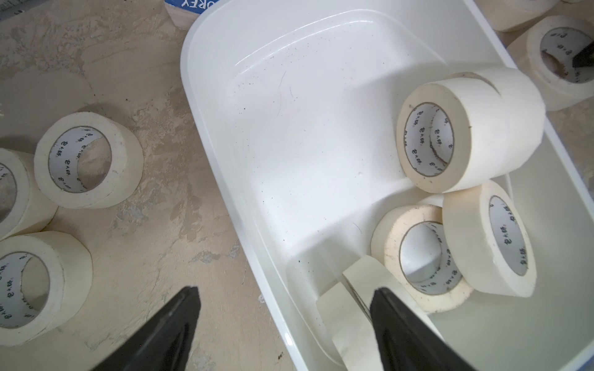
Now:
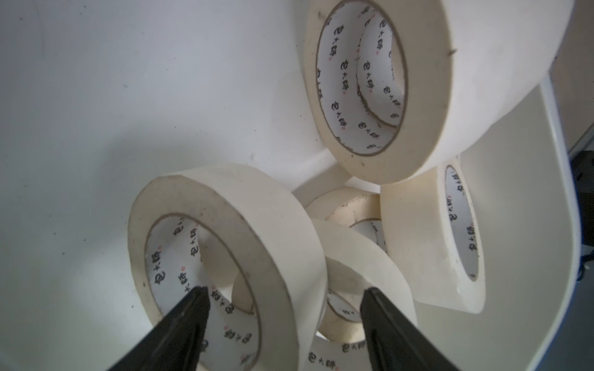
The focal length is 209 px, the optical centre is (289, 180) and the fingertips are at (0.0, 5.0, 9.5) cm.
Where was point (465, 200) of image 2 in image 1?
[516, 229]
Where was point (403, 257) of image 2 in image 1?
[457, 251]
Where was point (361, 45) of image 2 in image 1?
[433, 120]
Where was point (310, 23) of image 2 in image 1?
[404, 108]
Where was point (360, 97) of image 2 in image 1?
[431, 148]
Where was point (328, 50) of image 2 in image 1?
[413, 121]
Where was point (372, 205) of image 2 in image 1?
[437, 213]
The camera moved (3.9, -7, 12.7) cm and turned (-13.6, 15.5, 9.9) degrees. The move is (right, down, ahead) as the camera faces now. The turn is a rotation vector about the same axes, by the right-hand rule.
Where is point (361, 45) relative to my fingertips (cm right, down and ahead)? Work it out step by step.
Same point in image 1: (433, 120)
Lens distortion: small, but non-square pixels can throw off triangulation
Depth ≈ 14.8 cm
Right of the camera ≈ 5.1 cm
Down from the camera ≈ -9.0 cm
From the fingertips = (right, down, depth) − fingertips = (5.1, -9.0, 14.8) − (0.0, 5.0, 9.5) = (5.1, -14.0, 5.3) cm
If I closed now, would that point be between the fingertips? no
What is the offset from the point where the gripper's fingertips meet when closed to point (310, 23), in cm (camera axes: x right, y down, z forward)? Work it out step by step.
Same point in image 1: (404, 108)
Lens distortion: small, but non-square pixels can throw off triangulation
Depth ≈ 13.4 cm
Right of the camera ≈ 1.4 cm
Down from the camera ≈ -9.5 cm
From the fingertips = (right, down, depth) − fingertips = (1.4, -9.5, 13.4) − (0.0, 5.0, 9.5) = (1.4, -14.5, 3.9) cm
If I closed now, would that point be between the fingertips? no
